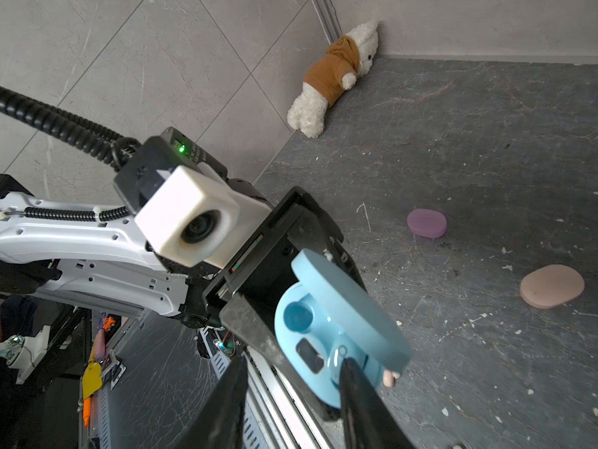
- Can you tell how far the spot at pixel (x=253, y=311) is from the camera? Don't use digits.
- one hundred forty-five millimetres
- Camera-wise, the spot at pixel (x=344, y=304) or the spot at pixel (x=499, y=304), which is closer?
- the spot at pixel (x=344, y=304)
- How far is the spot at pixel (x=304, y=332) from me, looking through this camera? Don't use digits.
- one hundred twenty-eight millimetres
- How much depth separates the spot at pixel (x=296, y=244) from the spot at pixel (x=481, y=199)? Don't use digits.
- two hundred sixty-two millimetres
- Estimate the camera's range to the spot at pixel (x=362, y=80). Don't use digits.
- seven hundred three millimetres
